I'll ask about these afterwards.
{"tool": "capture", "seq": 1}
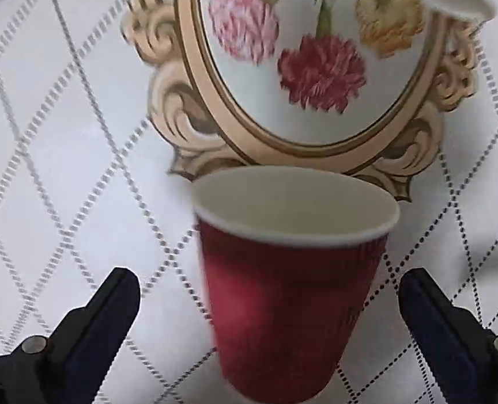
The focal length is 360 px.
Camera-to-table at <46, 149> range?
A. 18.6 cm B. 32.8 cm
A
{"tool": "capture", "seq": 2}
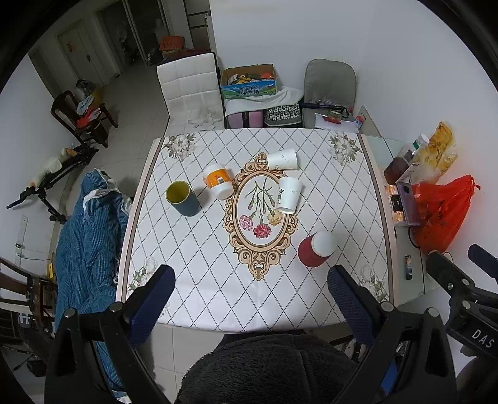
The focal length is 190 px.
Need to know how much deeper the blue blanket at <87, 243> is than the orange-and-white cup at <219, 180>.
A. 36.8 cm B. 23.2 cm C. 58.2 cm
B
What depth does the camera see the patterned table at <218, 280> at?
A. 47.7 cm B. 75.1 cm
A
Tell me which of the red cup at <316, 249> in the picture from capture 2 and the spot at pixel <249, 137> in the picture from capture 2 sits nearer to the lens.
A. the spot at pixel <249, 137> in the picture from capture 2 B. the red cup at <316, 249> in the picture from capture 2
B
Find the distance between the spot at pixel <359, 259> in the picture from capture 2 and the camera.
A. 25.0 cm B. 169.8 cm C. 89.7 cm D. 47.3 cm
D
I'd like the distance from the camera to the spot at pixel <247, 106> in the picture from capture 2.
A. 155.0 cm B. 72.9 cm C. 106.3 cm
C
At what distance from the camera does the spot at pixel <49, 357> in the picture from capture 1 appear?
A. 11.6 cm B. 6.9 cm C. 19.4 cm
B
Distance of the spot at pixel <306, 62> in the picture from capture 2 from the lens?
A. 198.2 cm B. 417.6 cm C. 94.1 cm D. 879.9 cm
C
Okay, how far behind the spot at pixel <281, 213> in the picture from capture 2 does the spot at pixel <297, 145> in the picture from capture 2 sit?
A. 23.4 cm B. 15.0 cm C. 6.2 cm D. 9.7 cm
D
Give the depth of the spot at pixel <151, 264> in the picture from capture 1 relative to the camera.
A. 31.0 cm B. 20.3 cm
B
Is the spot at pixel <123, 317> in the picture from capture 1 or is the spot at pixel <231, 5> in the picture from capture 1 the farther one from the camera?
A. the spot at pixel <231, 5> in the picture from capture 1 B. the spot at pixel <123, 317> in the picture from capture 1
A
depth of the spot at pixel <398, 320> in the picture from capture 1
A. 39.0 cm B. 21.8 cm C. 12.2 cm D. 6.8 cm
B
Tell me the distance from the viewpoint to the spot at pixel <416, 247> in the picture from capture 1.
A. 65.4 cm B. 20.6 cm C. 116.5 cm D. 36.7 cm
B
